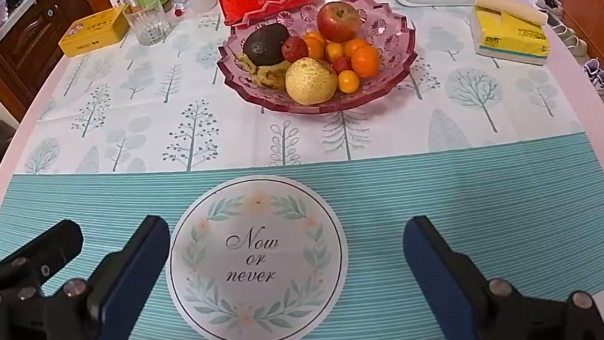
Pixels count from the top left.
Can the hand, opened 13 centimeters, get around the red apple at (x=337, y=21)?
Yes.
Can you tell how far the yellow pear-like fruit is from the camera? Use a full sentence.
The range from the camera to the yellow pear-like fruit is 39.5 centimeters.
Depth to the yellow tissue pack at (x=500, y=34), please. Use a full sentence.
From the viewpoint of this photo, the yellow tissue pack at (x=500, y=34) is 42.6 centimeters away.
